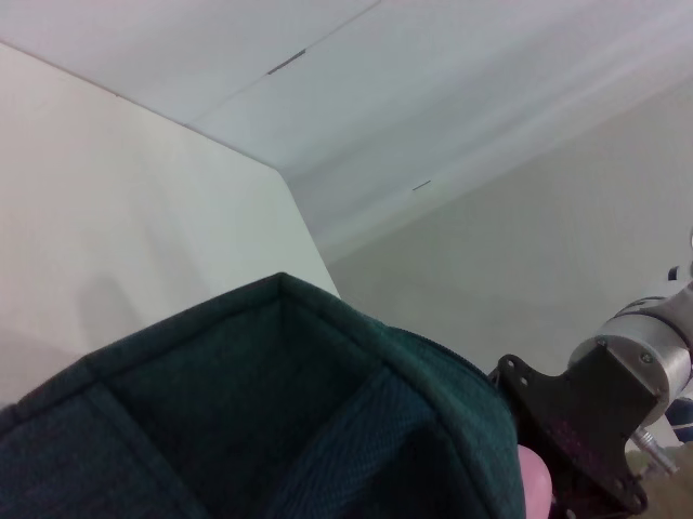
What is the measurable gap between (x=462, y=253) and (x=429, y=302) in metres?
0.148

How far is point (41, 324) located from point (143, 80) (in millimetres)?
278

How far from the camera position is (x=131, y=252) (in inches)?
18.98

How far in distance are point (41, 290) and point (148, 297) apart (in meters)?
0.102

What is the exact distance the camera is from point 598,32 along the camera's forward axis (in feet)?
3.037

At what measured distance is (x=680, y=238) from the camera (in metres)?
1.536

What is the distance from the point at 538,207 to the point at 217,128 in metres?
1.066

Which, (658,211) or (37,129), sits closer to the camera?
(37,129)

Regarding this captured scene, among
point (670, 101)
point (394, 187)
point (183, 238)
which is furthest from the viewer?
point (670, 101)

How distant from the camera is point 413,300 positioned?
5.462 ft

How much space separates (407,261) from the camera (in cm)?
165.6

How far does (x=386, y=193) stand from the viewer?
4.138ft

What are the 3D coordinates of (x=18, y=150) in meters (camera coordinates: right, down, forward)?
(-0.202, -0.070, 0.419)

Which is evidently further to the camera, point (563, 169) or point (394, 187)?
point (563, 169)

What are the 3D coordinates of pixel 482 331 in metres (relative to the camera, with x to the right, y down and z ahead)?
(0.355, 0.172, 1.643)

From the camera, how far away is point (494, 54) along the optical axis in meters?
0.839

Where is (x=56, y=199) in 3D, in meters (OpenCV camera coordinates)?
(-0.183, -0.041, 0.431)

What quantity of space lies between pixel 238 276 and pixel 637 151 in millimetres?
1222

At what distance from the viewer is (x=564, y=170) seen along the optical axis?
1565 mm

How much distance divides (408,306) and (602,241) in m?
0.484

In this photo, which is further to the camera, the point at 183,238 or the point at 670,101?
the point at 670,101

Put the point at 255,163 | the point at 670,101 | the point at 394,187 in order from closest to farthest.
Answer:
the point at 255,163, the point at 394,187, the point at 670,101

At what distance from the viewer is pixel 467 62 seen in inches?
32.30
